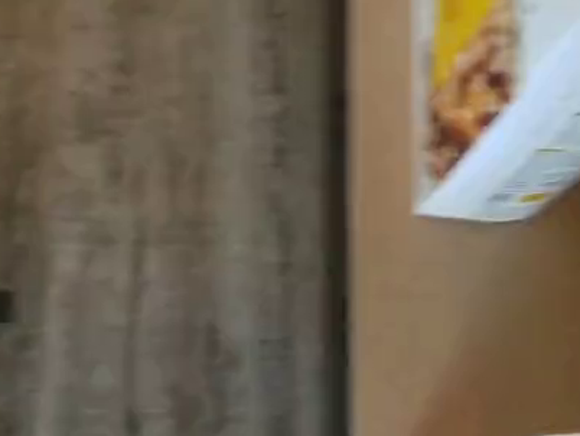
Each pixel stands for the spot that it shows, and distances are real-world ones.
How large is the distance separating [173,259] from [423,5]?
187 millimetres

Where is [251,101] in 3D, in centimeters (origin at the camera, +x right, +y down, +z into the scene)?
(-2.3, -6.9, 52.0)

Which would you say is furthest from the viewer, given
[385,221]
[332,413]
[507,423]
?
[332,413]

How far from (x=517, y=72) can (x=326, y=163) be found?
0.701 feet

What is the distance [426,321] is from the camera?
41.1 centimetres

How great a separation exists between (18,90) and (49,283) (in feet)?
0.384

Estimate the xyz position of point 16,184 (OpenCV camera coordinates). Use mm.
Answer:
(-152, -19, 484)

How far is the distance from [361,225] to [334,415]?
11.0cm

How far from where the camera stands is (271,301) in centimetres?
48.0

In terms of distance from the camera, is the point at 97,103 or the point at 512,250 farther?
the point at 97,103

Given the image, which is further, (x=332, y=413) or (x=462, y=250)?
(x=332, y=413)

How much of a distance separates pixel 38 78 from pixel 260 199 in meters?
0.146

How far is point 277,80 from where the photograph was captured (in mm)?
527

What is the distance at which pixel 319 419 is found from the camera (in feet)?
1.514

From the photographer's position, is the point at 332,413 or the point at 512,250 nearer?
the point at 512,250

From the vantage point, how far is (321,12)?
54.6cm

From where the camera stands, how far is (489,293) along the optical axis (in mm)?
419

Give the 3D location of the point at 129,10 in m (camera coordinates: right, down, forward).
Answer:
(-0.096, -0.124, 0.530)

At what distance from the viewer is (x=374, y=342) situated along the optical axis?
40.5 cm

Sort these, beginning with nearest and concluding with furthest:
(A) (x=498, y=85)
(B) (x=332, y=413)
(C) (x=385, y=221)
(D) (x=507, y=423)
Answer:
(A) (x=498, y=85) < (D) (x=507, y=423) < (C) (x=385, y=221) < (B) (x=332, y=413)

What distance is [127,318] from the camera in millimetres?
466

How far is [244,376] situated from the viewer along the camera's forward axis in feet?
1.523

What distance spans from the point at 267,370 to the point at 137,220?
4.37 inches
